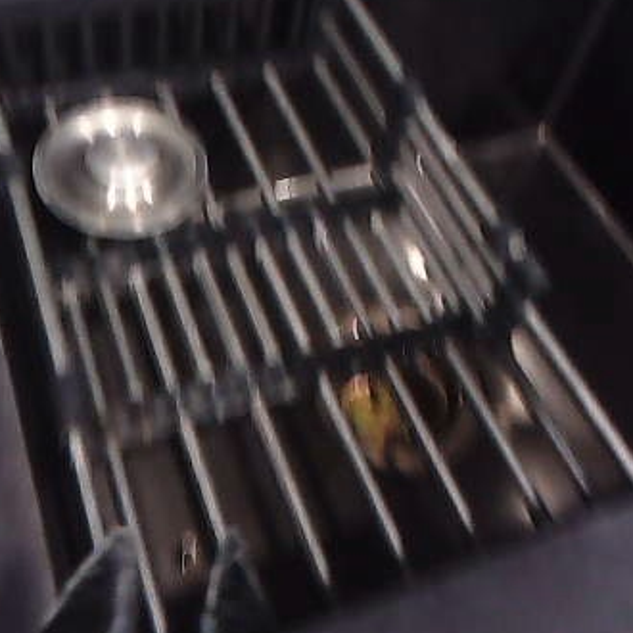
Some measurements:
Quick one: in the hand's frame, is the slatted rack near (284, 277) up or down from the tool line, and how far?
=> 15.1 centimetres down
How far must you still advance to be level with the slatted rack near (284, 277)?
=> About 29.3 centimetres
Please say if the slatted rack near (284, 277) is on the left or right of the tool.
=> Right
